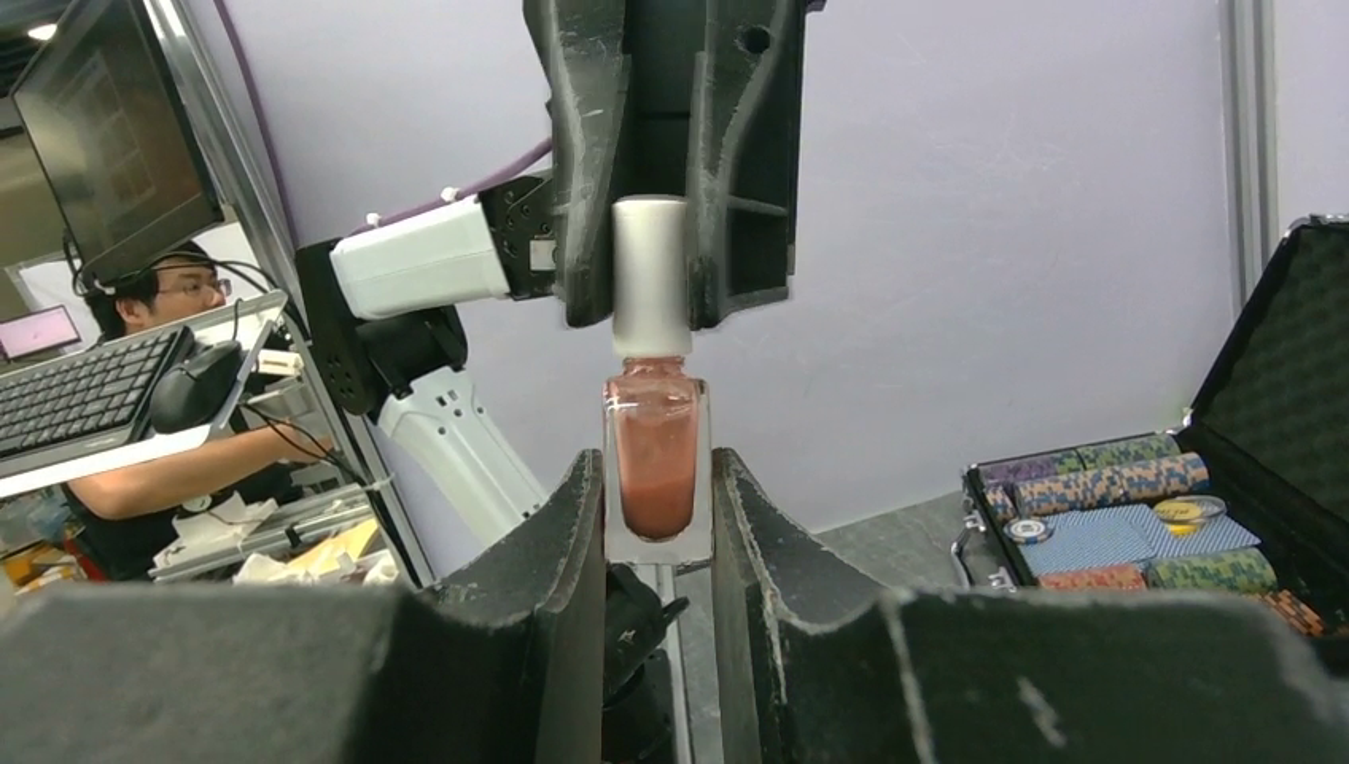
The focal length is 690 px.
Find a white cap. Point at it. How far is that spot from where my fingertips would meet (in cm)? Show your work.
Where the fingertips would meet: pixel (663, 462), depth ≈ 15.0 cm
White cap: pixel (651, 271), depth ≈ 12.7 cm
Forward = object depth - fingertip depth = 12.7 - 15.0 = -2.3 cm
Right of the fingertips ≈ -0.2 cm
Down from the fingertips ≈ -3.8 cm
Distance = √(forward² + right² + down²) = √((-2.3)² + (-0.2)² + (-3.8)²) = 4.4 cm
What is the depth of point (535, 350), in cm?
76.6
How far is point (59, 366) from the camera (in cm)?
71.4
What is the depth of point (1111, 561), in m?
0.53
